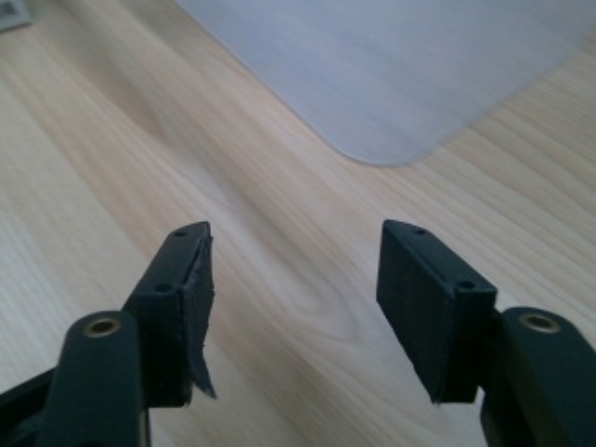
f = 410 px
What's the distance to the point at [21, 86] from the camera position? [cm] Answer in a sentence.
The point at [21, 86] lies at roughly 18.3 centimeters from the camera.
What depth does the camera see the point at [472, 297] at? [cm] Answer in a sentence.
The distance between the lens and the point at [472, 297] is 7.1 centimeters.
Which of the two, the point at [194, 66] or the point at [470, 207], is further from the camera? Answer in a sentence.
Of the pair the point at [194, 66] and the point at [470, 207], the one farther out is the point at [194, 66].
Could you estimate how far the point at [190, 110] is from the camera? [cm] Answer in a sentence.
The range from the camera to the point at [190, 110] is 18.6 centimeters.
